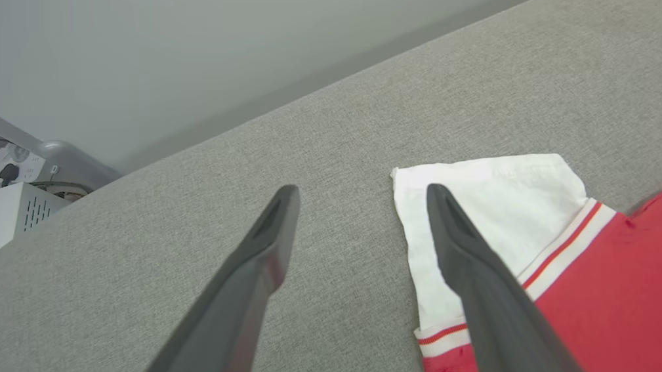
### I need the actual distance from pixel <202, 172> to pixel <344, 304>, not the on-screen one. Round it.
17 cm

### What is the depth value of pixel <223, 299>? Round it.
7 cm

### From the camera, how far is pixel <194, 99>? Round it.
52 cm

### How far off is pixel <202, 172> from whoever took this picture? Round it.
29 cm

### Now find how far pixel <390, 266> is from pixel <223, 299>. Round it.
17 cm

